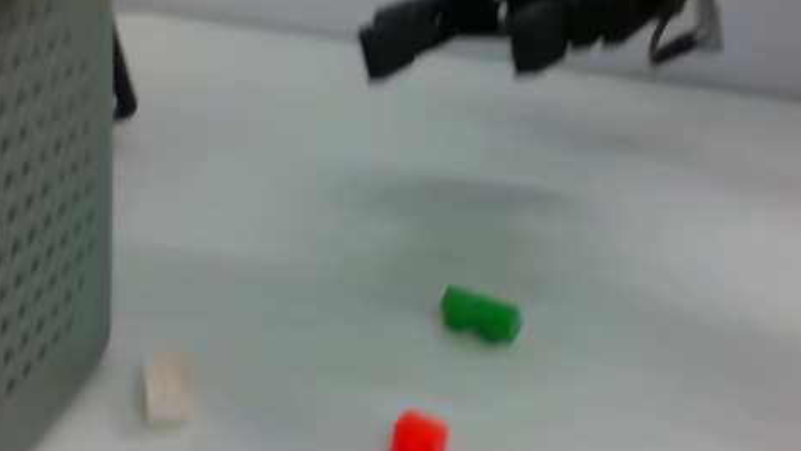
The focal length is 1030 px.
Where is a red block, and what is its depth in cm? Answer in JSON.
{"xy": [420, 438], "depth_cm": 34.2}
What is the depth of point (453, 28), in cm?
40.5
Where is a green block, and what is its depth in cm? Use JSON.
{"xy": [473, 312], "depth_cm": 42.8}
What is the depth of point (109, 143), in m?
0.35
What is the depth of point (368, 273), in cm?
48.3
